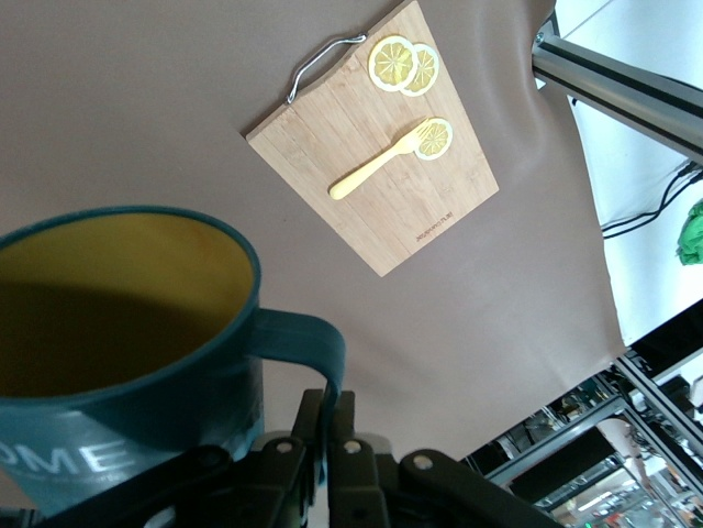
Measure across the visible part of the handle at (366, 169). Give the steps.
Physical size ≈ 10.1 cm
Edges: (332, 196), (393, 150)
Size in pixels = √((393 - 332)² + (196 - 150)²) = 76 px
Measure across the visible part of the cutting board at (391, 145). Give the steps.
Physical size ≈ 23.8 cm
Edges: (315, 211), (456, 91)
Size in pixels = √((456 - 315)² + (211 - 91)²) = 185 px
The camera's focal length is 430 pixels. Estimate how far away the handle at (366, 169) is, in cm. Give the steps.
Depth = focal length · physical size / size in pixels = 430 · 10.1 / 76 = 57.1 cm
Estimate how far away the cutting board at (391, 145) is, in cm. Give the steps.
Depth = focal length · physical size / size in pixels = 430 · 23.8 / 185 = 55.3 cm
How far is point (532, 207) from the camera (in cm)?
76.2
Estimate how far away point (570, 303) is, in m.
1.052
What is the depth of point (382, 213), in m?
0.628
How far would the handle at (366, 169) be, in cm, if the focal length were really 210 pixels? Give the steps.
Depth = focal length · physical size / size in pixels = 210 · 10.1 / 76 = 27.9 cm
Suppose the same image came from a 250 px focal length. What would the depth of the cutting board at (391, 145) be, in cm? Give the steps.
Depth = focal length · physical size / size in pixels = 250 · 23.8 / 185 = 32.2 cm
